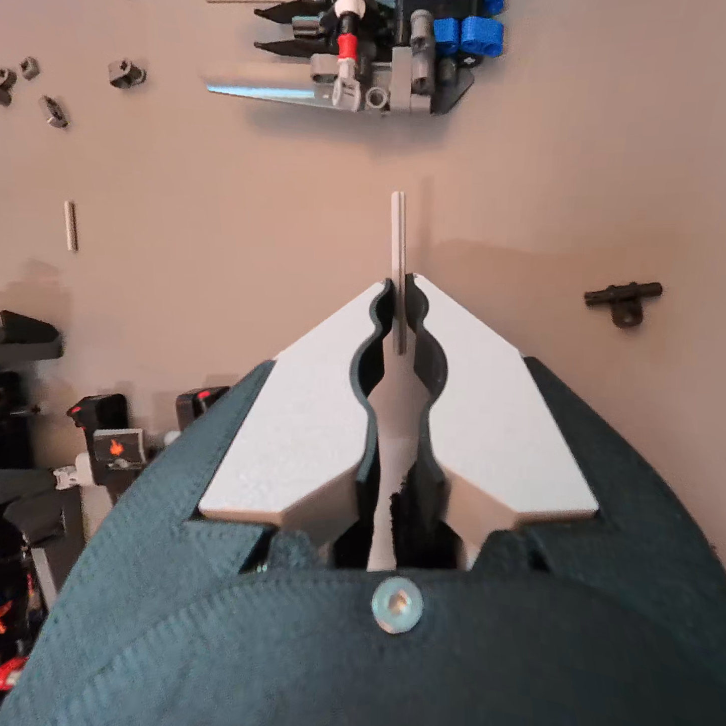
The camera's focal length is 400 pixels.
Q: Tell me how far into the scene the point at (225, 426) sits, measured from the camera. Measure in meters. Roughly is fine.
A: 0.08 meters.
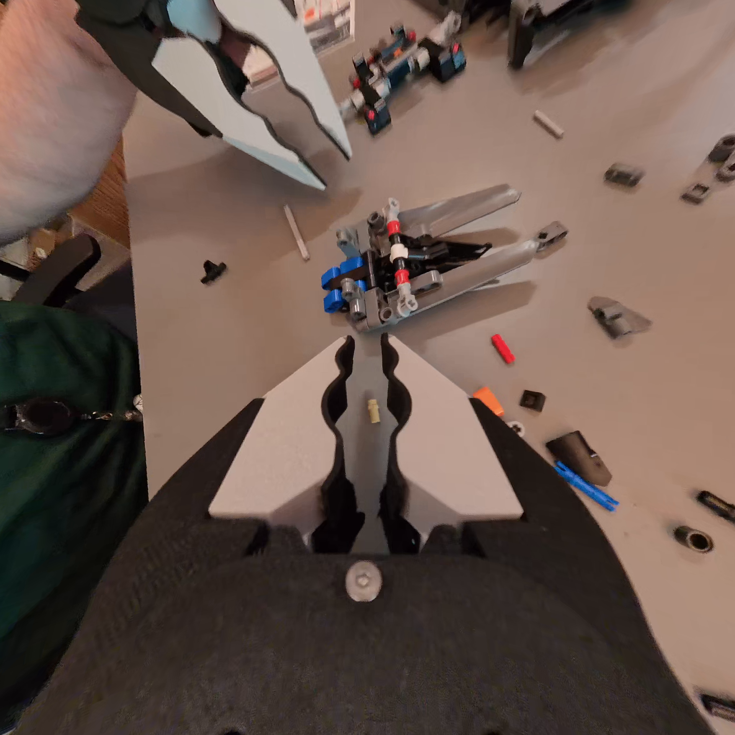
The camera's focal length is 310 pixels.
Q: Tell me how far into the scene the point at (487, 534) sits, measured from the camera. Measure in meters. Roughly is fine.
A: 0.06 meters.
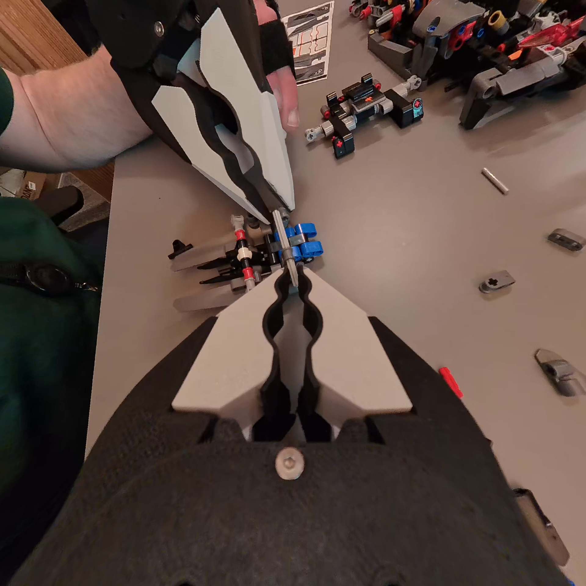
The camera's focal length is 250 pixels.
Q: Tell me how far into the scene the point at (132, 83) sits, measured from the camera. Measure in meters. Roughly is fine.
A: 0.15 meters.
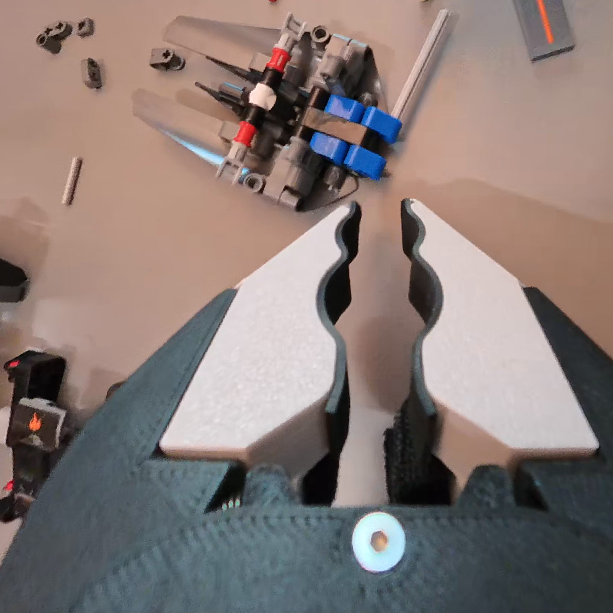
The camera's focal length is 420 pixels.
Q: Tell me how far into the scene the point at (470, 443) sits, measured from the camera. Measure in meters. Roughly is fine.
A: 0.07 meters.
